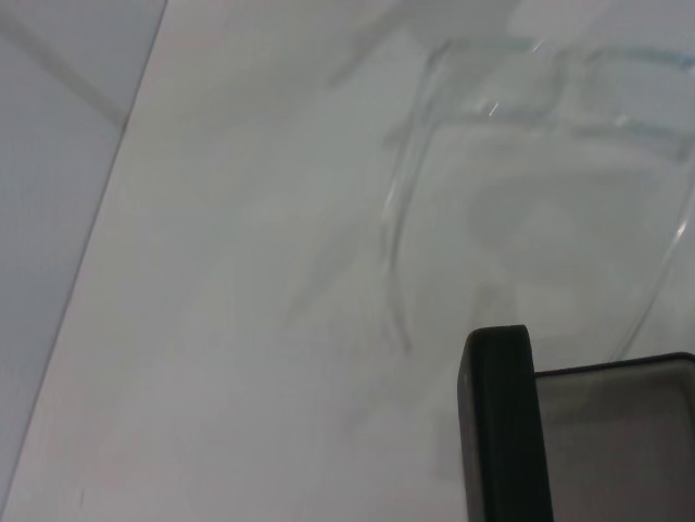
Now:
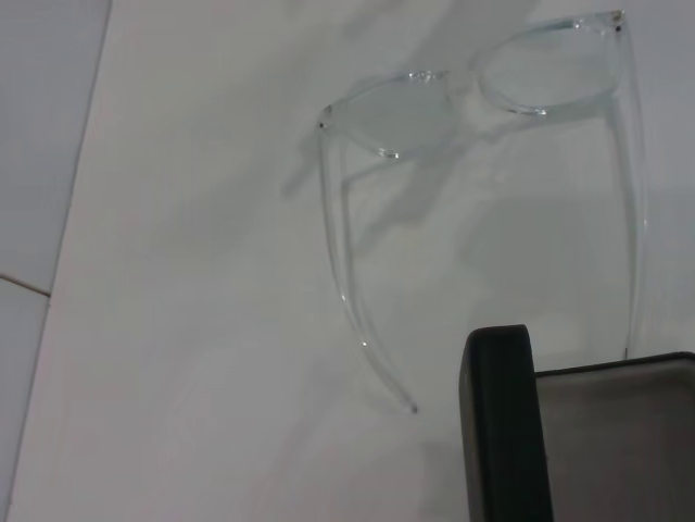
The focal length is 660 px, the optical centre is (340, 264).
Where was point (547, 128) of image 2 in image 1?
[600, 34]
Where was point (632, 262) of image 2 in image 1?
[650, 151]
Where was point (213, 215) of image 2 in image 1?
[281, 82]
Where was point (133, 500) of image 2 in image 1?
[184, 307]
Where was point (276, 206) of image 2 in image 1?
[342, 78]
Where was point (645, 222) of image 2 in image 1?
[668, 120]
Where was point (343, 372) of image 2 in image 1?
[384, 221]
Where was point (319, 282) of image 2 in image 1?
[373, 146]
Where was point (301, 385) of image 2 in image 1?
[345, 228]
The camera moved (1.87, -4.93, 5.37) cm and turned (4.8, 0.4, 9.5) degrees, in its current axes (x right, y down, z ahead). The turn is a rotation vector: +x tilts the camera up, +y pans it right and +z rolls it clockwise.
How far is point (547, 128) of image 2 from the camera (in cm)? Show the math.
In image 1: (600, 34)
Lens distortion: small
Corrected for the turn = (600, 34) rotated by (-4.8, -0.4, -9.5) degrees = (552, 57)
Parallax in y = 57 − 128 = -71 px
Pixels from centre = 57 − 264 = -207 px
Depth = (focal length × move down − pixels from centre × move ahead) / parallax = (660 × (-4.93) − (-207) × 5.37) / (-71) = (-3253.8 − (-1111.59)) / (-71) = -2142.21 / (-71) = 30.2 cm
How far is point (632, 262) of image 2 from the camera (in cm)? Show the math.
In image 1: (650, 151)
Lens distortion: small
Corrected for the turn = (650, 151) rotated by (-4.8, -0.4, -9.5) degrees = (622, 159)
Parallax in y = 159 − 262 = -103 px
Pixels from centre = 159 − 264 = -105 px
Depth = (focal length × move down − pixels from centre × move ahead) / parallax = (660 × (-4.93) − (-105) × 5.37) / (-103) = (-3253.8 − (-563.85)) / (-103) = -2689.95 / (-103) = 26.1 cm
